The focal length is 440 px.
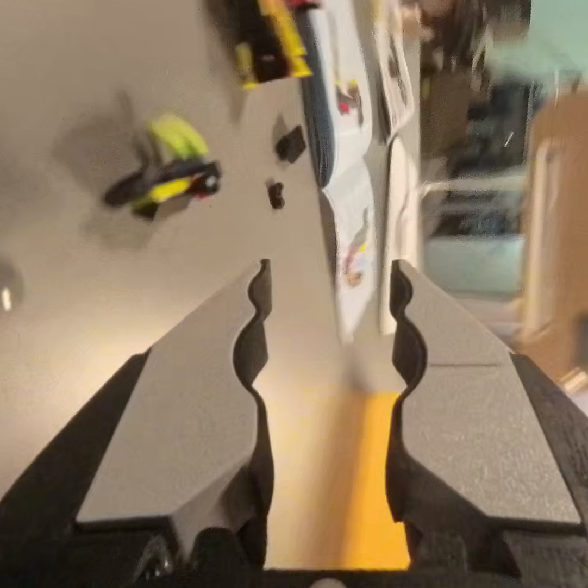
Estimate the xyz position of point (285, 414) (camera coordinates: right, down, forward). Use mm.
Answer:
(-3, 75, 271)

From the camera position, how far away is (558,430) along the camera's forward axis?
0.072 meters

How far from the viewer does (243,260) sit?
225 millimetres

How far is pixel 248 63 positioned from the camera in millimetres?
208

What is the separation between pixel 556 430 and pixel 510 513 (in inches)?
0.80

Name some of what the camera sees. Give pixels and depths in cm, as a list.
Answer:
- open instruction booklet (346, 148): 31.8 cm
- sub-assembly (166, 171): 14.8 cm

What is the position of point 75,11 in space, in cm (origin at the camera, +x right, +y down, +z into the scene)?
(-6.2, -8.2, 13.6)

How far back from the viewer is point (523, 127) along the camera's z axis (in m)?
4.654

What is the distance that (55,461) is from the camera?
0.245 feet

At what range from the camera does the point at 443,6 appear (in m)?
0.560

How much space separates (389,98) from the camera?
43.6 cm

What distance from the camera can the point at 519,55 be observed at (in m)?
4.597
